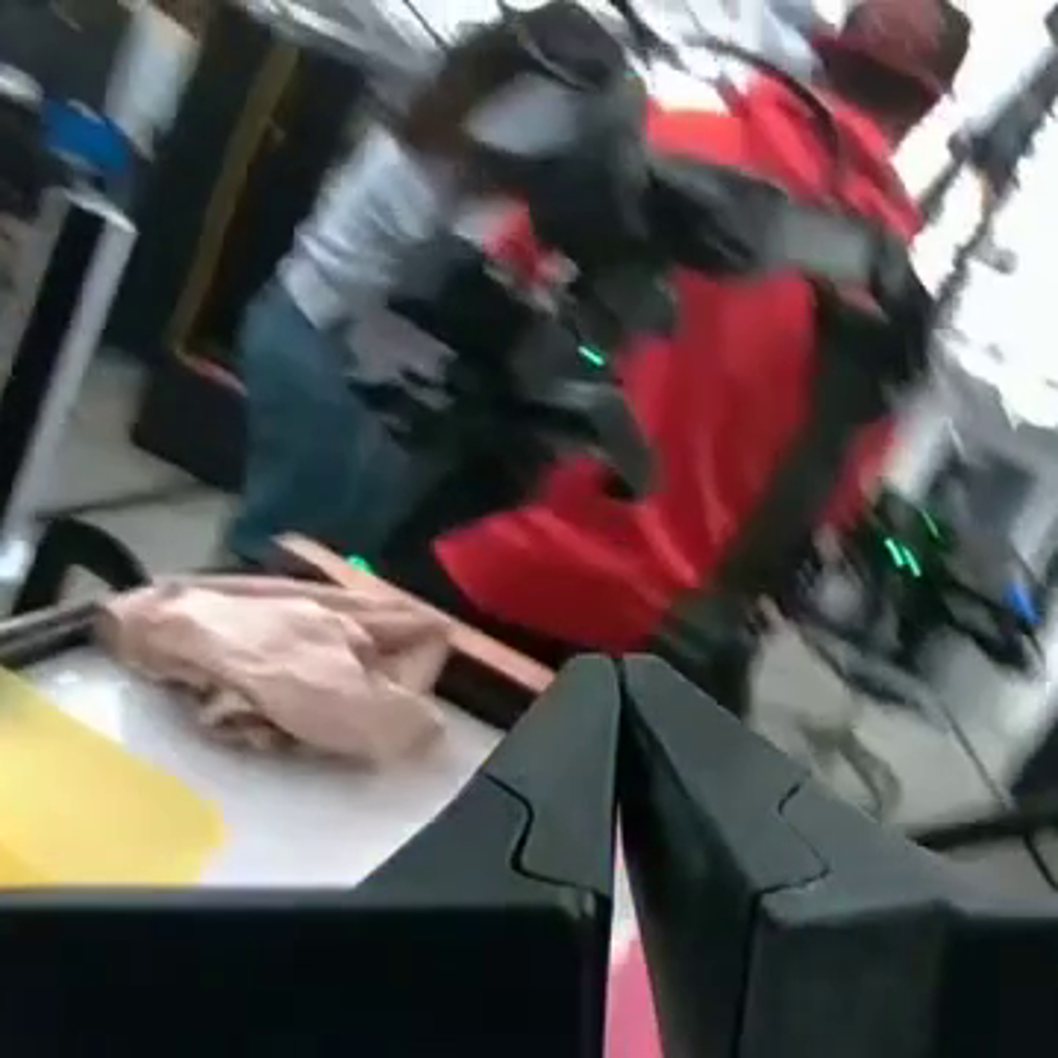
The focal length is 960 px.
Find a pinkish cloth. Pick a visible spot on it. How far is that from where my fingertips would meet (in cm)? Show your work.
Where the fingertips would meet: pixel (623, 703), depth ≈ 11.0 cm
Pinkish cloth: pixel (304, 662), depth ≈ 59.3 cm
Forward = object depth - fingertip depth = 59.3 - 11.0 = 48.3 cm
Right of the fingertips ≈ -15.4 cm
Down from the fingertips ≈ 5.9 cm
Total distance = sqrt(forward^2 + right^2 + down^2) = sqrt(48.3^2 + (-15.4)^2 + 5.9^2) = 51.0 cm
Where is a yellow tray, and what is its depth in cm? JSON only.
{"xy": [4, 803], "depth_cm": 42.8}
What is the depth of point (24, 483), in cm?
237.4
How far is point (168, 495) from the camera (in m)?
3.246
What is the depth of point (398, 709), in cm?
62.9
